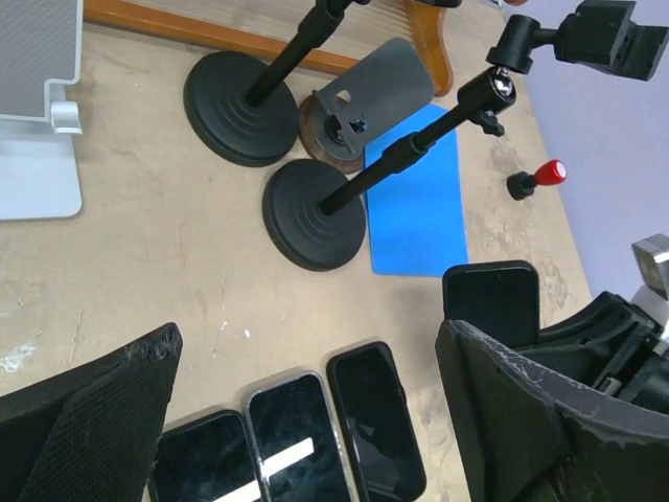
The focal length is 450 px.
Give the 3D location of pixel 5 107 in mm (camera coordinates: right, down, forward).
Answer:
(-194, -85, 267)

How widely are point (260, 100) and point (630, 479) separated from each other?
0.391 m

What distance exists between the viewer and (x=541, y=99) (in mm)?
833

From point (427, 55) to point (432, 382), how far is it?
424mm

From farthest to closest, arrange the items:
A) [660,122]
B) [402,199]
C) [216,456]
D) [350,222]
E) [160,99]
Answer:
[660,122], [402,199], [350,222], [160,99], [216,456]

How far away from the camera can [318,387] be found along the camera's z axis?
0.384 m

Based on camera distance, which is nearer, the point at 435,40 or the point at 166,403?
the point at 166,403

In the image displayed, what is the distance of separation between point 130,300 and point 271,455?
0.520 ft

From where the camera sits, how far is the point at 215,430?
1.072ft

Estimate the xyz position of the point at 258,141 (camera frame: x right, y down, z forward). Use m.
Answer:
(-0.068, -0.099, 0.409)

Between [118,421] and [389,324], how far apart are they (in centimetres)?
37.7

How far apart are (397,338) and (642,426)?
40.1 cm

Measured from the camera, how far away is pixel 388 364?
17.20 inches

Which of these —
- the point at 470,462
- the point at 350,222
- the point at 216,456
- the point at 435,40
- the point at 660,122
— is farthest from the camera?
the point at 660,122

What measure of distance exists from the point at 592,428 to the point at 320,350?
34.7cm

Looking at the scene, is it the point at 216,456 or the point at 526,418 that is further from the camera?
the point at 216,456

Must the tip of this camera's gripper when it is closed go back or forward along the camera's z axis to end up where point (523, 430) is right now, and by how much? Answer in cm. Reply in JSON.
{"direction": "back", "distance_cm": 5.1}

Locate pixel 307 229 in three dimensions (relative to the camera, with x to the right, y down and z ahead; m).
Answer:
(-0.024, -0.020, 0.414)

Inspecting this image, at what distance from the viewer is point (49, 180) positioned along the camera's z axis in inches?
12.15

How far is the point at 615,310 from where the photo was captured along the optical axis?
346 mm

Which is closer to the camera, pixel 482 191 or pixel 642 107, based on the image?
pixel 482 191

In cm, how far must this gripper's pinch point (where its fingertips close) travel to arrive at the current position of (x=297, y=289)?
26.5

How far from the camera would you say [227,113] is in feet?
1.291

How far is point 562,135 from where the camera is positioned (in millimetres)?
809

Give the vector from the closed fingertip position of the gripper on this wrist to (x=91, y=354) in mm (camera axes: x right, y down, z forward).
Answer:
(-158, 43, 155)

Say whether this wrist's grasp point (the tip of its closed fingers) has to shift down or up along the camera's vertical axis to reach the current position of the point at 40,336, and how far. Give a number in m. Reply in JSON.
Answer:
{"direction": "down", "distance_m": 0.028}

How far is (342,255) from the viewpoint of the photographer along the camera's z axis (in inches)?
17.04
